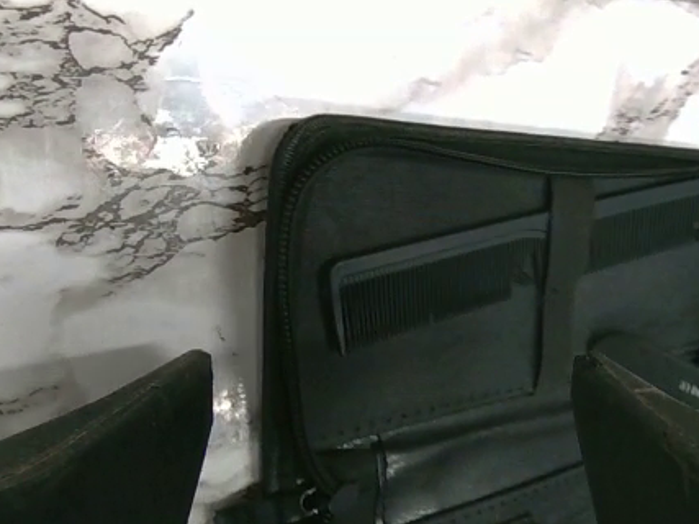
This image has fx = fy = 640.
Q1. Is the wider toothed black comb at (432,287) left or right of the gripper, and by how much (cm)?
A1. Right by 1.0cm

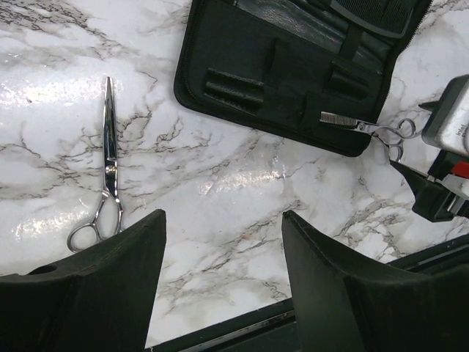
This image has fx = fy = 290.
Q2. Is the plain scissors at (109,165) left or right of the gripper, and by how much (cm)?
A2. Left by 9.7cm

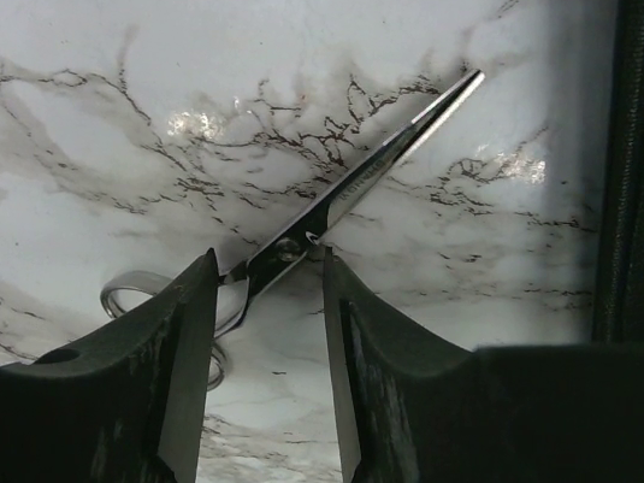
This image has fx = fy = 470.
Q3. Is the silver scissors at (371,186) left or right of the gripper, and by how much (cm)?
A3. Right by 3.0cm

